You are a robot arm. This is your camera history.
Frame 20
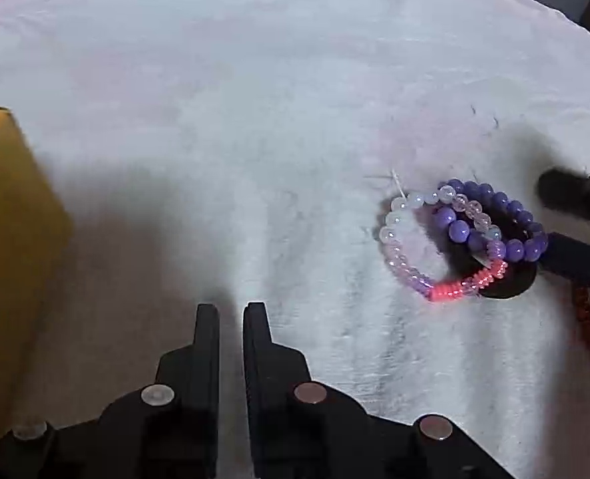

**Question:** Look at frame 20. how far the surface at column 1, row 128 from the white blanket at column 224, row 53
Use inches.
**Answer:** 7.0 inches

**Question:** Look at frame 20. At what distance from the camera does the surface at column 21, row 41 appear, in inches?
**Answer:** 9.2 inches

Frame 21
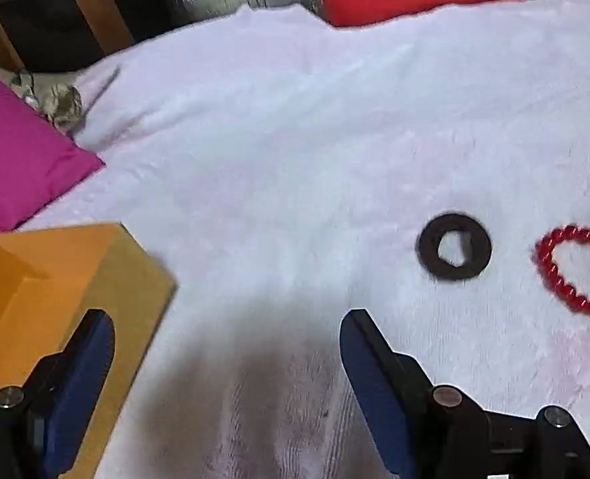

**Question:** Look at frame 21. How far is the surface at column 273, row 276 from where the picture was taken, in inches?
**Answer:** 10.3 inches

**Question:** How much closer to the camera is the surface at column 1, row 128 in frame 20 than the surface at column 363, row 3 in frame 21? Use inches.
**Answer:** 22.6 inches

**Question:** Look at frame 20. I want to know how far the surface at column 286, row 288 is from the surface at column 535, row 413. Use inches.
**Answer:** 4.7 inches

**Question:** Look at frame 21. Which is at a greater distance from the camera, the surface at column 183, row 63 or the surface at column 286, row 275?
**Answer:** the surface at column 183, row 63

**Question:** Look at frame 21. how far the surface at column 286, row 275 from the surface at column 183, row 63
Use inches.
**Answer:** 18.4 inches

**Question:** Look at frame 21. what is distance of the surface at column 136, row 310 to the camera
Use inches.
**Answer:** 9.1 inches

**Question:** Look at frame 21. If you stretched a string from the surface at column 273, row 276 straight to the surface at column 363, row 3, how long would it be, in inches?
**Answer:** 24.6 inches

